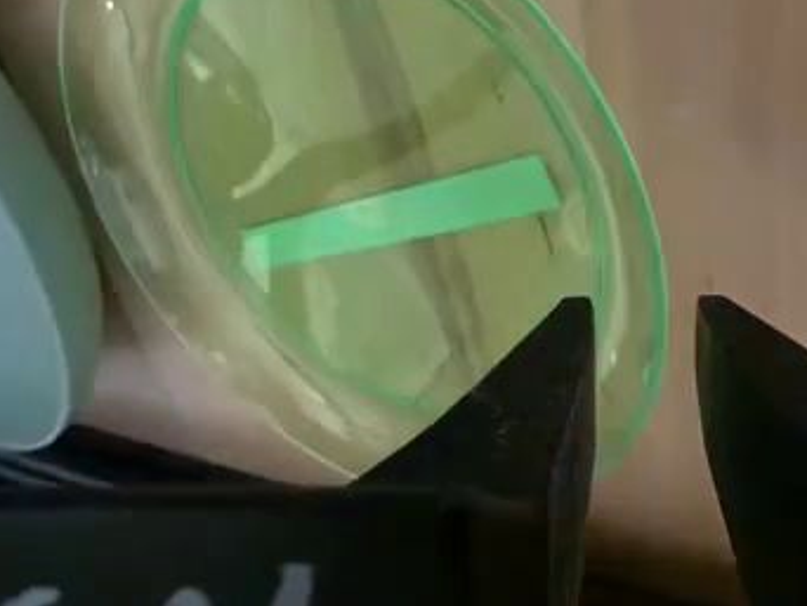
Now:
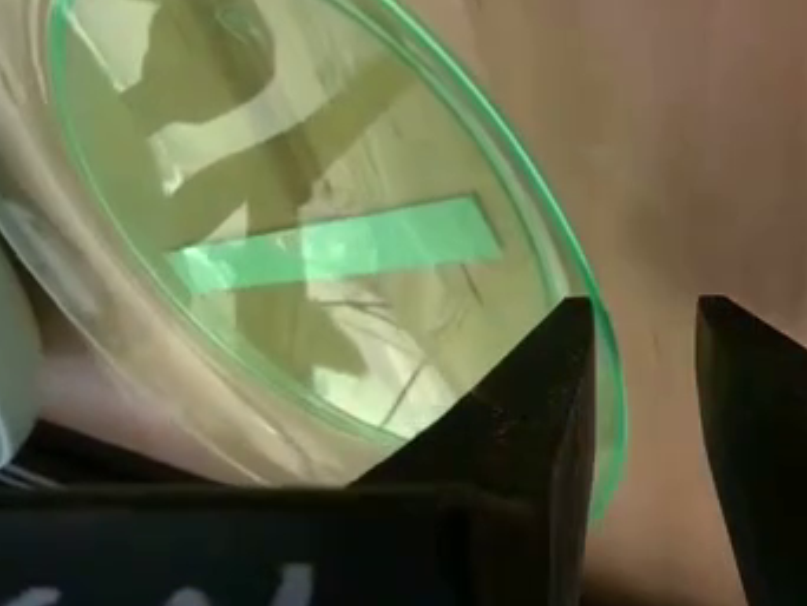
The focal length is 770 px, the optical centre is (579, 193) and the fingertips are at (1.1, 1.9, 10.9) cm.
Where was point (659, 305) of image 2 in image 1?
[711, 241]
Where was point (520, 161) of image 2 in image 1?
[595, 125]
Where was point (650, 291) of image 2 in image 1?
[706, 227]
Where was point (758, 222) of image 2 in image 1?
[804, 163]
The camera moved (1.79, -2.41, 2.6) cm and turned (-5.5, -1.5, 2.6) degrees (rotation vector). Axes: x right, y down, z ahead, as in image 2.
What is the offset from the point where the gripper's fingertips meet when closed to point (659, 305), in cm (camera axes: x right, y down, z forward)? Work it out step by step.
Same point in image 1: (711, 241)
Lens distortion: small
With the camera's turn undone = (711, 241) rotated by (5.5, 1.5, -2.6) degrees = (732, 161)
Shift in y = 161 - 305 = -144 px
Pixels from centre = 161 - 193 = -32 px
Depth = (focal length * move down - pixels from centre * move ahead) / shift = (770 * (-2.41) - (-32) * 2.6) / (-144) = (-1855.7 - (-83.2)) / (-144) = -1772.5 / (-144) = 12.3 cm
Right of the camera = (x - centre x) * depth / focal length = (659 - 579) * 12.3 / 770 = 1.3 cm
Down from the camera = (y - centre y) * depth / focal length = (305 - 193) * 12.3 / 770 = 1.8 cm
From the fingertips = (right, down, depth) - fingertips = (1.3, 1.8, 12.3) - (1.1, 1.9, 10.9) = (0.2, -0.1, 1.4) cm
Between the fingers? maybe
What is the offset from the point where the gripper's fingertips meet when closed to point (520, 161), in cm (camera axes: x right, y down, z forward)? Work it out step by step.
Same point in image 1: (595, 125)
Lens distortion: small
With the camera's turn undone = (595, 125) rotated by (5.5, 1.5, -2.6) degrees = (611, 48)
Shift in y = 48 - 161 = -113 px
Pixels from centre = 48 - 193 = -145 px
Depth = (focal length * move down - pixels from centre * move ahead) / shift = (770 * (-2.41) - (-145) * 2.6) / (-113) = (-1855.7 - (-377)) / (-113) = -1478.7 / (-113) = 13.1 cm
Right of the camera = (x - centre x) * depth / focal length = (520 - 579) * 13.1 / 770 = -1.0 cm
Down from the camera = (y - centre y) * depth / focal length = (161 - 193) * 13.1 / 770 = -0.5 cm
From the fingertips = (right, down, depth) - fingertips = (-1.0, -0.5, 13.1) - (1.1, 1.9, 10.9) = (-2.1, -2.4, 2.2) cm
Between the fingers? no
